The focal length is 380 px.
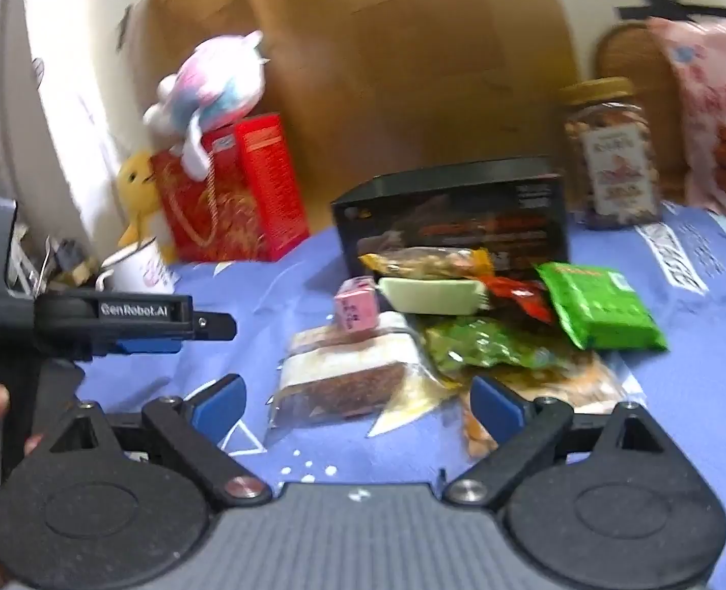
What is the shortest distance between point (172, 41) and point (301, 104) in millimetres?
319

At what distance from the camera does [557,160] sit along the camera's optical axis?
0.377 m

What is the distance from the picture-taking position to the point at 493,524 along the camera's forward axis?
49 millimetres

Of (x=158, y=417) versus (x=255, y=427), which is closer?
(x=158, y=417)

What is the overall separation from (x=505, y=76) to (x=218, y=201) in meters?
0.407

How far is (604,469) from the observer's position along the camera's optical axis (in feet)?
0.180

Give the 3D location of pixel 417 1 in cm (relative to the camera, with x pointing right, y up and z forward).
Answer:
(6.5, 34.6, 34.7)

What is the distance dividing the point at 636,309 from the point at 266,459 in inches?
8.45

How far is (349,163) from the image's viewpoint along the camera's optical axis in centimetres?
51.1

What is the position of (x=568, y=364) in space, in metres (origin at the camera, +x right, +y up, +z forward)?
(0.102, -0.034, 0.166)

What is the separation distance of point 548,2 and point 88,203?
0.972 meters

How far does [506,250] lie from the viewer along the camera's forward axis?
0.263 metres

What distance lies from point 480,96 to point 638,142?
0.197 metres

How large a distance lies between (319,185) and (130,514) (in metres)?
0.549

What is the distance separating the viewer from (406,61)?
39.9 centimetres

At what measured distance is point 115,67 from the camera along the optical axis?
60.9 centimetres

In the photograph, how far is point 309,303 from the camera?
0.341 meters

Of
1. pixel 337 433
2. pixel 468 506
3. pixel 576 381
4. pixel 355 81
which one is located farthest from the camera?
pixel 355 81

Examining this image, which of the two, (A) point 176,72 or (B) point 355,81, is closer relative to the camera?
(B) point 355,81

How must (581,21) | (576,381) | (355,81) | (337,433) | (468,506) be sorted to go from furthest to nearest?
(355,81)
(581,21)
(337,433)
(576,381)
(468,506)

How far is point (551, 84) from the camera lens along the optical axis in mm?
335

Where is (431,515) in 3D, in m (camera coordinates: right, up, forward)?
(0.011, -0.035, 0.052)
